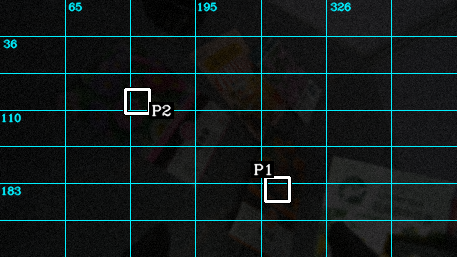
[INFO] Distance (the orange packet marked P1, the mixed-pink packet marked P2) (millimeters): 229
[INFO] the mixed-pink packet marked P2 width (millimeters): 114
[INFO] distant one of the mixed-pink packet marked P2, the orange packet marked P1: orange packet
